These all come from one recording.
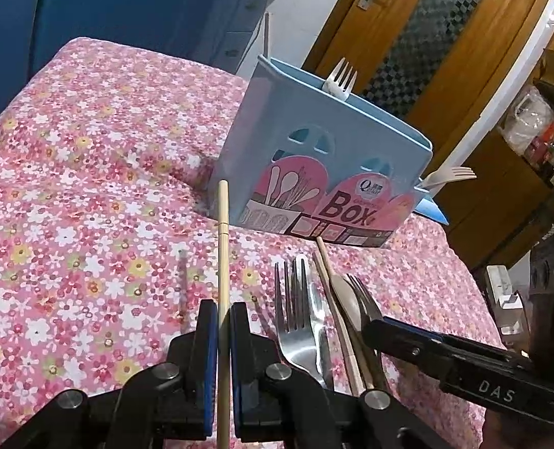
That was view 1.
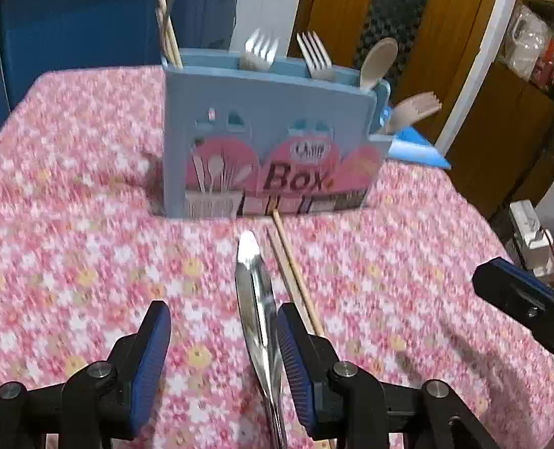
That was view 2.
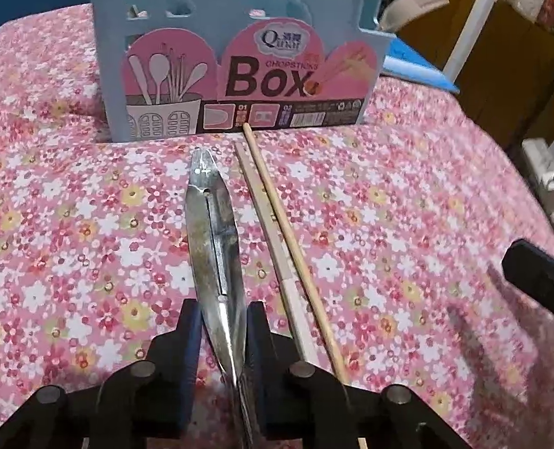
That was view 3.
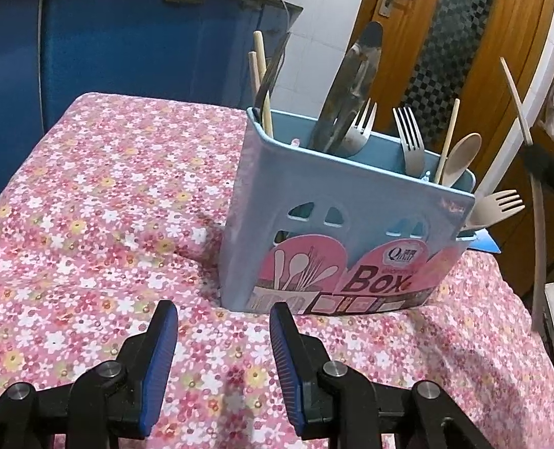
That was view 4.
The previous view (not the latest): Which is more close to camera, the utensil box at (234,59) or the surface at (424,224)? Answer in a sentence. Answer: It looks like the utensil box at (234,59) is nearer.
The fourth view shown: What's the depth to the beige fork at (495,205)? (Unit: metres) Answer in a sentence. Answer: It's about 0.212 m away.
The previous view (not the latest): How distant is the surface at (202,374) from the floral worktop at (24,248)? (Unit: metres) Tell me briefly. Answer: Around 0.103 m.
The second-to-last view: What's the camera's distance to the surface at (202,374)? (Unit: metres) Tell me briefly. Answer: Looks like 0.108 m.
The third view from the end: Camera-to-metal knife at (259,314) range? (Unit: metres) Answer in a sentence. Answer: It's roughly 0.185 m from the lens.
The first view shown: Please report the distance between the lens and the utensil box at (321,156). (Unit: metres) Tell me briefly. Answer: Roughly 0.207 m from the viewpoint.
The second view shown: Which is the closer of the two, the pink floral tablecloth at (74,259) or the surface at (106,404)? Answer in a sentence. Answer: Pretty sure it's the surface at (106,404).
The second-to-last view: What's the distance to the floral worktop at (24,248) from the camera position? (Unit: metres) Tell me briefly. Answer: Roughly 0.114 m from the viewpoint.
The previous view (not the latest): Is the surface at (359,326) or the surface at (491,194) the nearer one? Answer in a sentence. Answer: It looks like the surface at (359,326) is nearer.
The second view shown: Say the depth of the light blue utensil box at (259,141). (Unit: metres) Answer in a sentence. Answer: I'd say 0.202 m.
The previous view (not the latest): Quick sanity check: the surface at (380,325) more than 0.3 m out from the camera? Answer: No
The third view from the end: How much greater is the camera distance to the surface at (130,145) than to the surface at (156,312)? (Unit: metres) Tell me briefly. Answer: 0.166 m farther.
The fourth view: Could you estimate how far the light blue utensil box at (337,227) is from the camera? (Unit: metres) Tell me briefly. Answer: Somewhere near 0.166 m.
